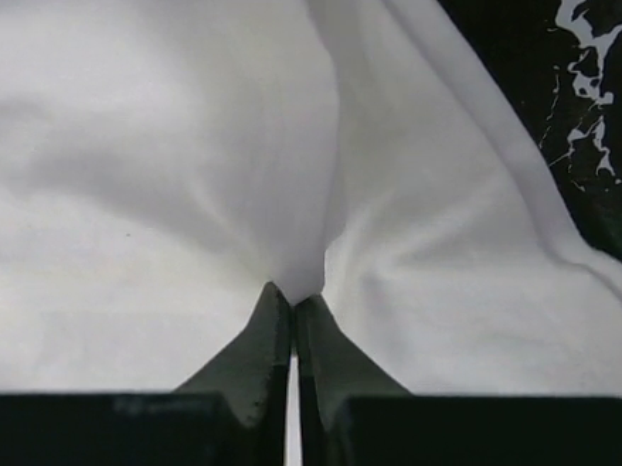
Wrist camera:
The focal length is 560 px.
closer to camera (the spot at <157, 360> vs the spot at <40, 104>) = the spot at <40, 104>
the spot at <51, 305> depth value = 8.7 inches
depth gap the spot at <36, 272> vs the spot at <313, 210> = 1.7 inches
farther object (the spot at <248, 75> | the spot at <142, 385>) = the spot at <142, 385>
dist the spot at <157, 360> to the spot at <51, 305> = 1.9 inches
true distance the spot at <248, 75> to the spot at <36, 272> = 4.8 inches
